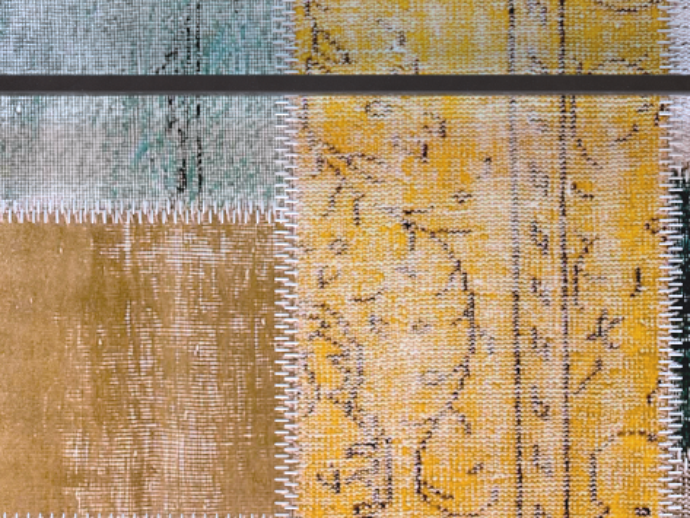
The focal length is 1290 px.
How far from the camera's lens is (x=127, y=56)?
3.37ft

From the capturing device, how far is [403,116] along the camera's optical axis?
1.03m

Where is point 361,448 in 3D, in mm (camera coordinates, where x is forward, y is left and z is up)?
(1013, -13, -149)

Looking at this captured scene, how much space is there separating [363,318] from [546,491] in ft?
0.65

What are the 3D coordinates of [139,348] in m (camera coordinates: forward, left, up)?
(1.01, 0.16, -0.07)

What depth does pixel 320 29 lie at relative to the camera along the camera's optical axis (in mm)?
1035

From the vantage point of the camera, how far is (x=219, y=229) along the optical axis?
1020mm

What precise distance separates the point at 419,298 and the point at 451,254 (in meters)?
0.04

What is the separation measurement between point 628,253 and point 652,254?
0.8 inches

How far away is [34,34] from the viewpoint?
1023 mm

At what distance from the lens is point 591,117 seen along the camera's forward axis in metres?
1.04

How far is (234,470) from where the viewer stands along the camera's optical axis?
3.30 ft

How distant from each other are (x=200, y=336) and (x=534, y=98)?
323 mm

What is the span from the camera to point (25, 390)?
1004mm

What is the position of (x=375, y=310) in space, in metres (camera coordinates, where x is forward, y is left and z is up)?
(1.02, -0.02, -0.04)

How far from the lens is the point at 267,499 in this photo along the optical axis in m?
1.01

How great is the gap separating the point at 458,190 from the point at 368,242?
8cm

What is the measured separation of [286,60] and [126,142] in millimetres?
142
